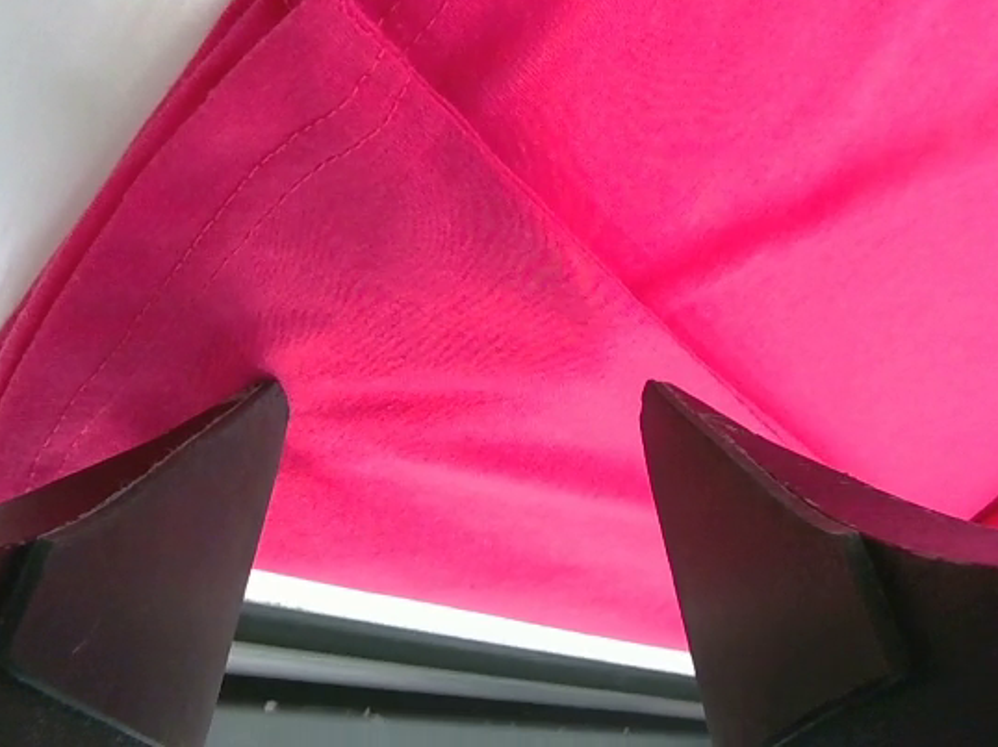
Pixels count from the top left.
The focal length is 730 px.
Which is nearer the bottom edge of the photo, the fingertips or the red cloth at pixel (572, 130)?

The fingertips are closer to the bottom edge than the red cloth at pixel (572, 130).

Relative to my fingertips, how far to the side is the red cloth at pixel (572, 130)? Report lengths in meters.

My estimate is 0.023 meters to the right.

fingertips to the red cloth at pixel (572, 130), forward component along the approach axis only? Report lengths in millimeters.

33 millimeters forward.

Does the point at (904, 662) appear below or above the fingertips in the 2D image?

The point at (904, 662) appears below the fingertips in the 2D image.

